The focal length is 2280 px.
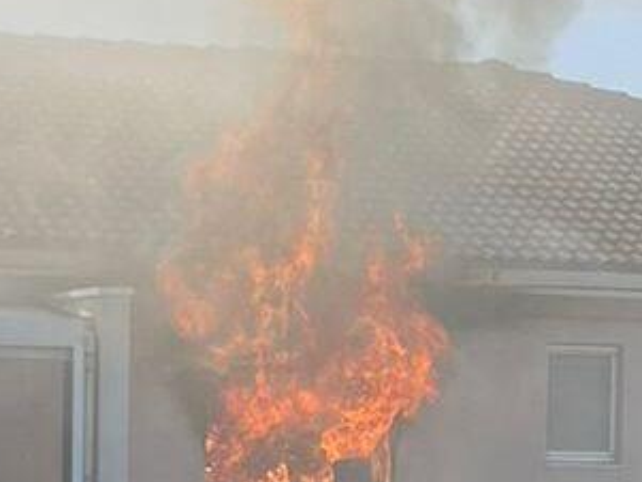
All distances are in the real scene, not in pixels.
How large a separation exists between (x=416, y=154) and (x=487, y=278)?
9.46ft

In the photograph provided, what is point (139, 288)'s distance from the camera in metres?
20.0

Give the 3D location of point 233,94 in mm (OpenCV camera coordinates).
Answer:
(-942, -1574, 24606)

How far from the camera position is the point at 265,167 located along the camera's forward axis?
788 inches

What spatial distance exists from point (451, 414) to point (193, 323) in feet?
9.42

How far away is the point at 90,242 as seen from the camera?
19.9 m

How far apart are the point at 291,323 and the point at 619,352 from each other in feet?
12.8

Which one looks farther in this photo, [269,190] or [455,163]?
[455,163]

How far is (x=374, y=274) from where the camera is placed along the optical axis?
20.1 meters

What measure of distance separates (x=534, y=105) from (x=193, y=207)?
22.7ft

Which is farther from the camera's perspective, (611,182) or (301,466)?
(611,182)

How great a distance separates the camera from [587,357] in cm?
2182

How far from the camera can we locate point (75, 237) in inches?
782

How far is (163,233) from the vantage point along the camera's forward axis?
20.3 meters

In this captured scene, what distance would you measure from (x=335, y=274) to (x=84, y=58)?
7.45 metres

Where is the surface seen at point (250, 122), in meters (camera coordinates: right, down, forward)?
(-0.66, -1.10, 21.25)

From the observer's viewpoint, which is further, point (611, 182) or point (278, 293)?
point (611, 182)

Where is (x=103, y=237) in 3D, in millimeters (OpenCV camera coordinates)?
(-1909, -28, 20020)

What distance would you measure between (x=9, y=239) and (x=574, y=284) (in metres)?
5.24

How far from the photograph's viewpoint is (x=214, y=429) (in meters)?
20.0

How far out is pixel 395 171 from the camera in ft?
74.5
